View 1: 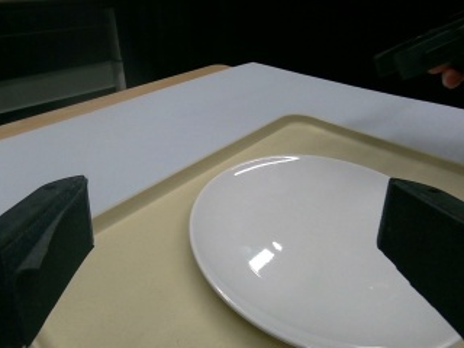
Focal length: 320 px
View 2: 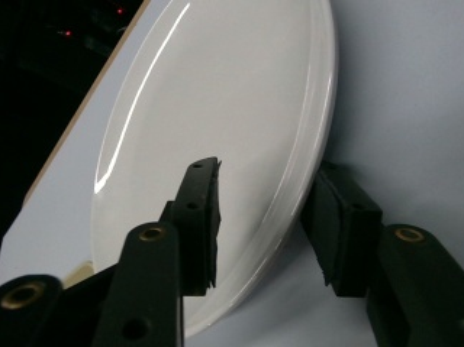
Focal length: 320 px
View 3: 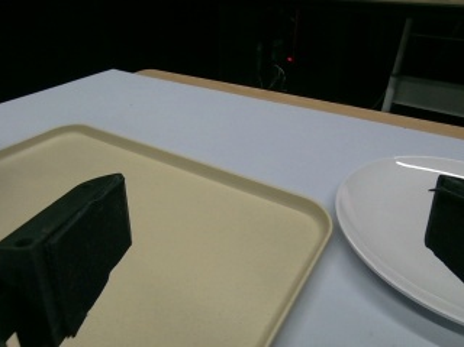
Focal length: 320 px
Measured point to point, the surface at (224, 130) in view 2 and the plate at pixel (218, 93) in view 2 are 26 mm apart.
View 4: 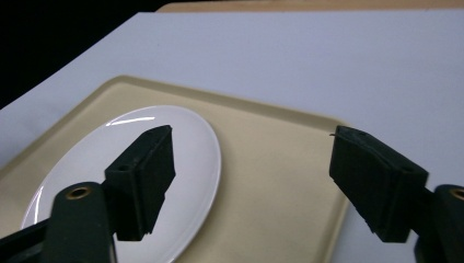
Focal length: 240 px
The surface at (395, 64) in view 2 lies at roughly 102 mm from the camera.
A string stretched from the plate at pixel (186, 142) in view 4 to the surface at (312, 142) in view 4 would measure 130 mm.
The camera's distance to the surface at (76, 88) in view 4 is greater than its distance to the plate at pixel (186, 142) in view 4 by 163 mm.
